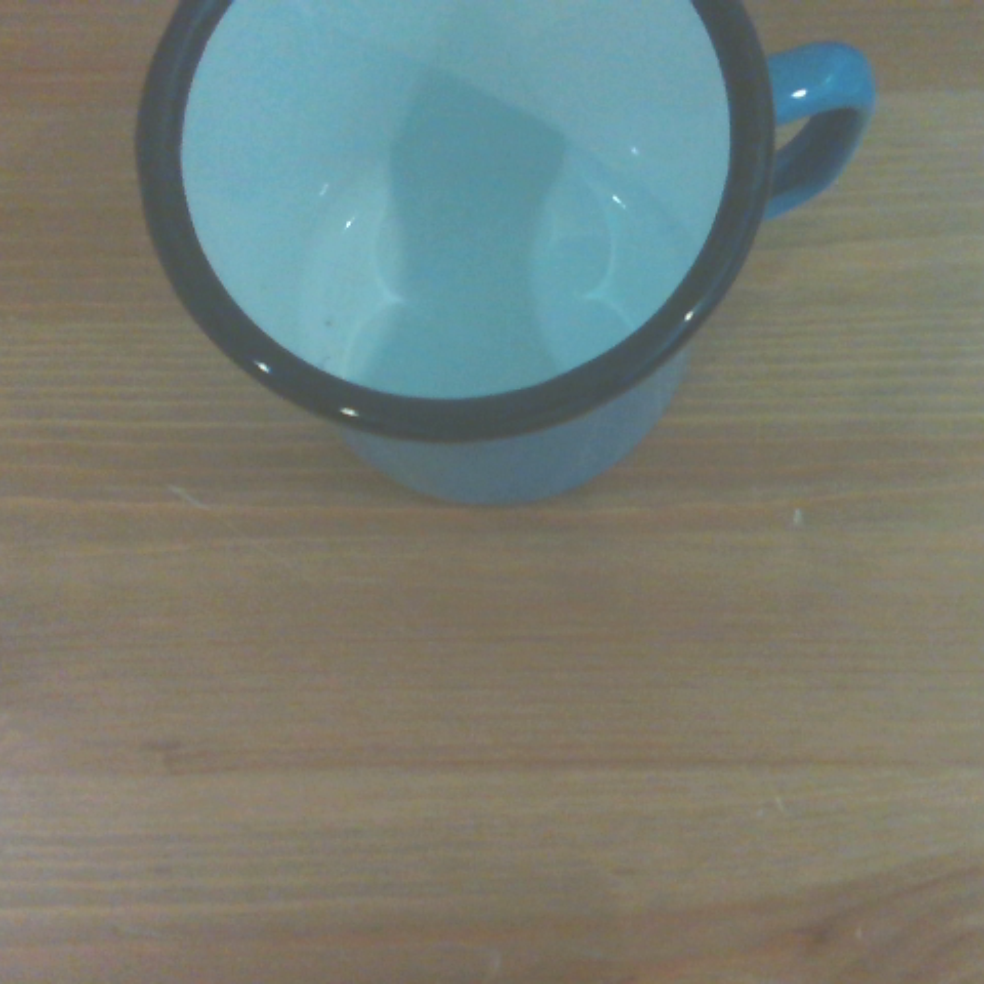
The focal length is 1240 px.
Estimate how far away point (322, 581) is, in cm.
24.4
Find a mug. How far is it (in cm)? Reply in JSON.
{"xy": [458, 220], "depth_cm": 24.7}
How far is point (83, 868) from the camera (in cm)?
23.6
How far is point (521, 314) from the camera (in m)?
0.25
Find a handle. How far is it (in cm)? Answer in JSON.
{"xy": [818, 80], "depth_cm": 19.8}
